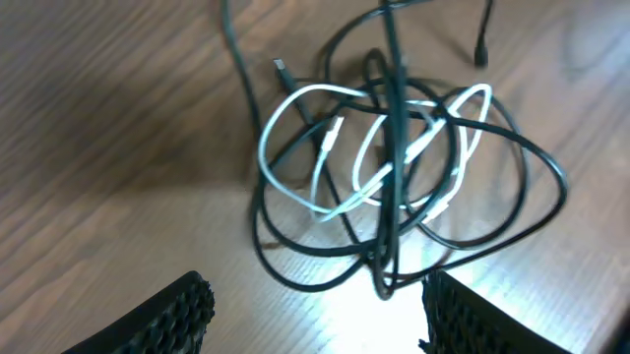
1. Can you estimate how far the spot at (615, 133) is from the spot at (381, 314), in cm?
My estimate is 27 centimeters.
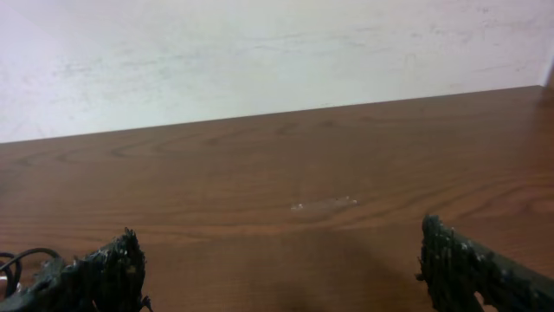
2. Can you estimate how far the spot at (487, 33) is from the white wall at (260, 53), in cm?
My estimate is 44 centimeters.
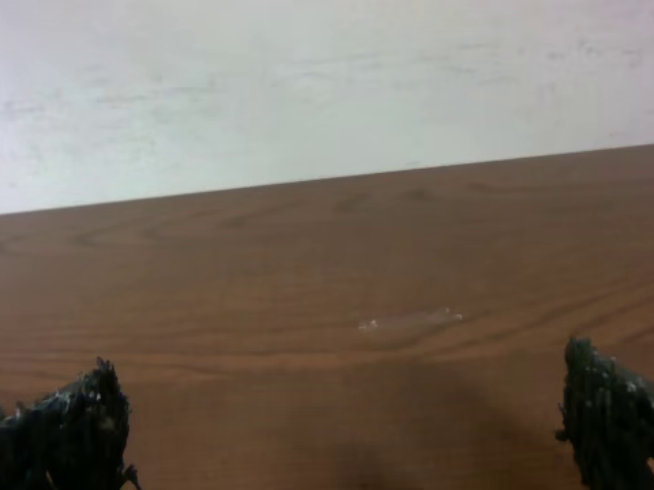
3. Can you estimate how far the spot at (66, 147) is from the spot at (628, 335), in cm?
My estimate is 66 centimeters.
